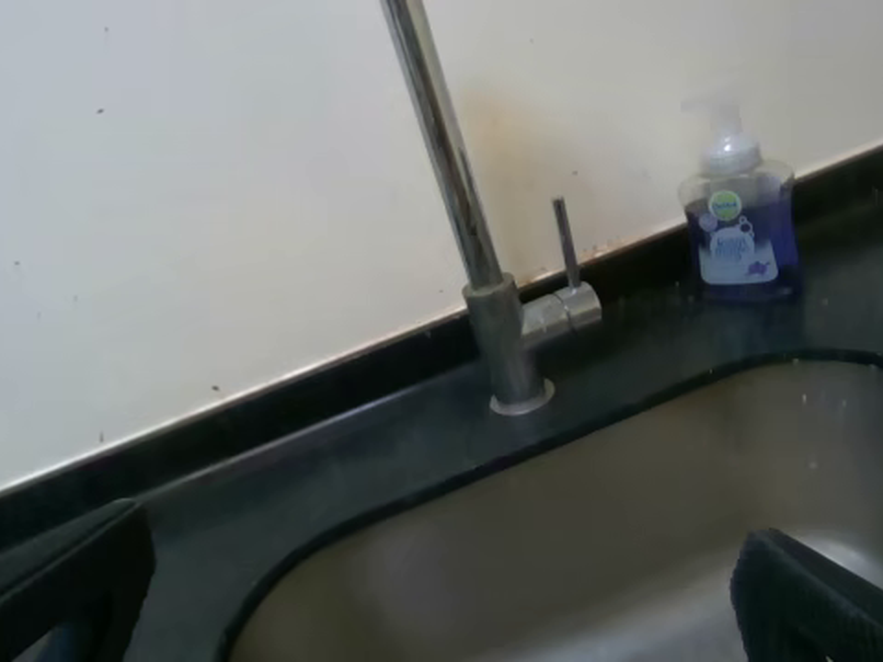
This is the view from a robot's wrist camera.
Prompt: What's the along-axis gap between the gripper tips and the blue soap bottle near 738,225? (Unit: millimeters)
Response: Approx. 383 mm

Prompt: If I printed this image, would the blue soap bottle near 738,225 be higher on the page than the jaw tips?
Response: Yes

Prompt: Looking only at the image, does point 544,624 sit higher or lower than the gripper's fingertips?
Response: Lower

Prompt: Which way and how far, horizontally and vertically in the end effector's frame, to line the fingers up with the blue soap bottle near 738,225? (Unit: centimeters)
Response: 22.1 cm to the right / 6.7 cm down

